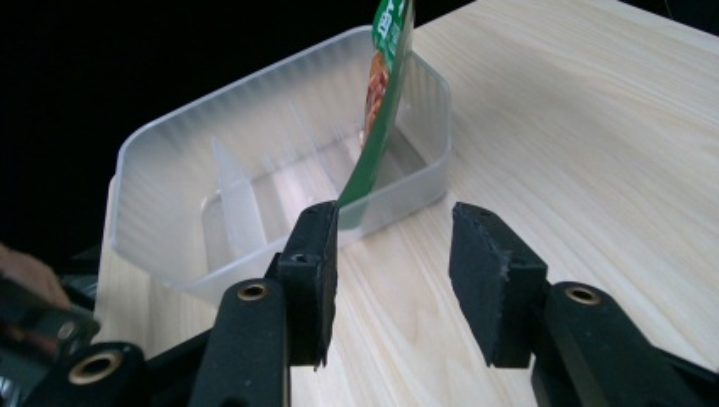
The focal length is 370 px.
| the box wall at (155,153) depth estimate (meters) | 0.310 |
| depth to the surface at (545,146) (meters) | 0.303 |
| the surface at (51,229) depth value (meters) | 1.020 |
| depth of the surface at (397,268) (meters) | 0.270 |
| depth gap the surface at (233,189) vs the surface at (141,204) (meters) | 0.064 |
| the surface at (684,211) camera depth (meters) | 0.240 |
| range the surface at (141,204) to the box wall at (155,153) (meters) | 0.054 |
